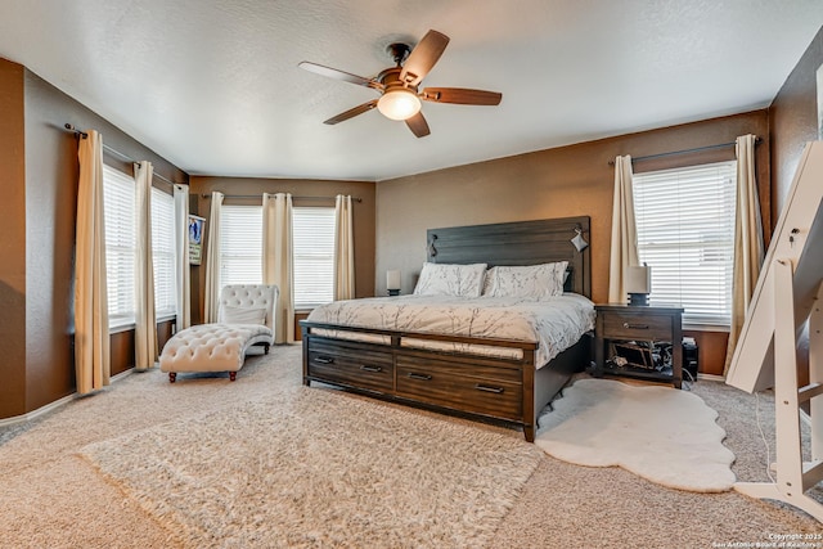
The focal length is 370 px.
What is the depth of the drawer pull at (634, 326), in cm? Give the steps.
Opposite edges: (623, 325), (648, 328)
Actual span ~ 24.0 cm
Apparent span = sqrt((648 - 623)**2 + (328 - 325)**2) = 25 px
Depth = focal length * actual span / apparent span = 370 * 24.0 / 25 = 355.2 cm
